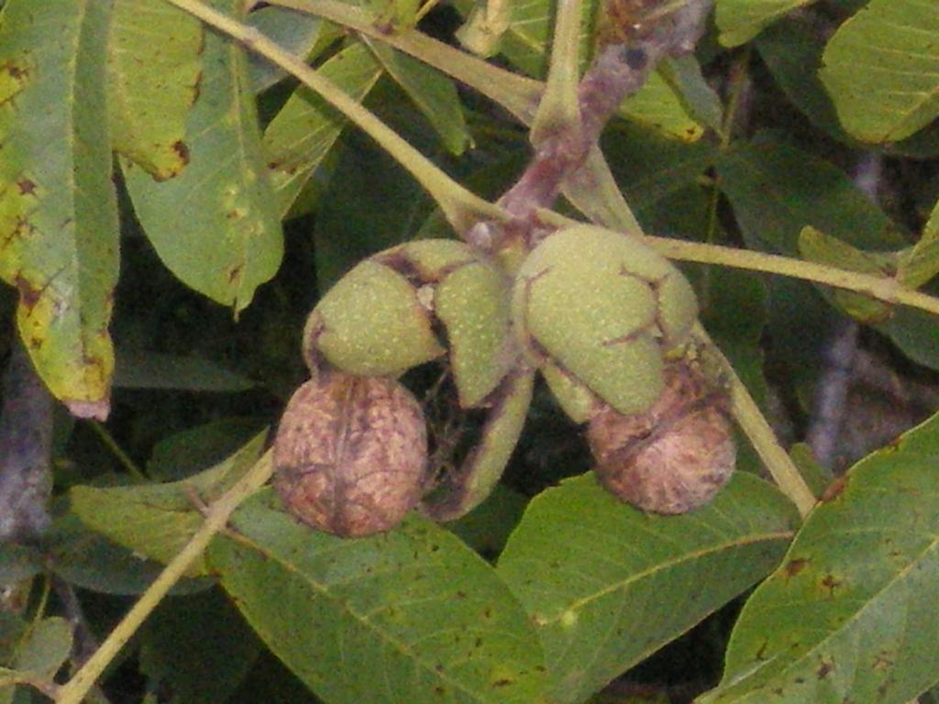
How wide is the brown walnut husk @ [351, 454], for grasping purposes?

About 3.3cm.

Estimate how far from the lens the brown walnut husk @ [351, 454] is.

About 45.8cm.

